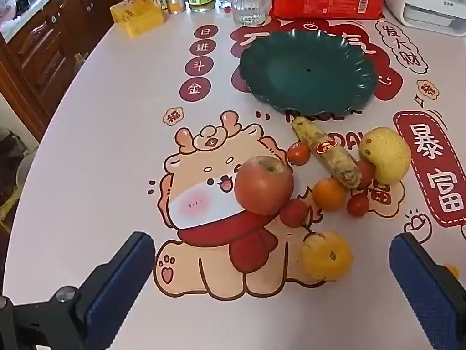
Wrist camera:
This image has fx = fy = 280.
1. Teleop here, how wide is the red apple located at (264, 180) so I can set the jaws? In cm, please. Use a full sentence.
The width of the red apple located at (264, 180) is 6.4 centimetres.
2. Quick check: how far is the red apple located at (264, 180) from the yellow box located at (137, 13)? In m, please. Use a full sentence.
The distance of the red apple located at (264, 180) from the yellow box located at (137, 13) is about 0.557 metres.
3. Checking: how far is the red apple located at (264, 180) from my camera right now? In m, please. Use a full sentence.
The depth of the red apple located at (264, 180) is 0.299 metres.
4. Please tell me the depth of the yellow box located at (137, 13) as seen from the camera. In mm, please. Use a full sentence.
The yellow box located at (137, 13) is at a depth of 568 millimetres.
